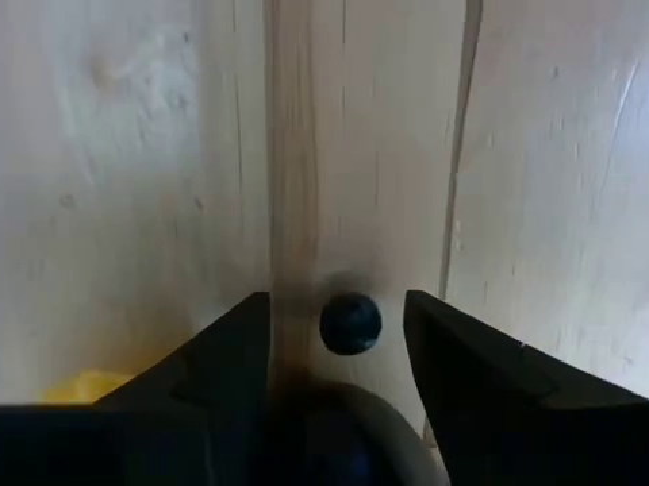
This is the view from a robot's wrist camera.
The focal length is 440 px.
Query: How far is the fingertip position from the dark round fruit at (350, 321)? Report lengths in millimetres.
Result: The fingertips are 2 mm from the dark round fruit at (350, 321).
